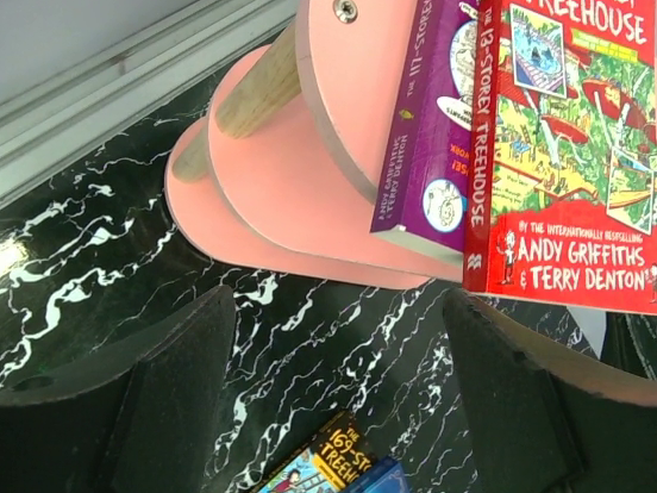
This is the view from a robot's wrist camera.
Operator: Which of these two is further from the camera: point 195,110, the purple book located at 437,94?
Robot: Point 195,110
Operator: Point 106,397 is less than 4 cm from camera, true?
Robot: No
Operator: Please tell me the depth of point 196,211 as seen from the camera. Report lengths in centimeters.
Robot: 50.5 cm
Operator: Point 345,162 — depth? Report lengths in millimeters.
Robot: 213 mm
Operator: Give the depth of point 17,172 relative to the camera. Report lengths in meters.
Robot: 0.457 m
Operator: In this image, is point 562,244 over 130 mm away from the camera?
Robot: Yes
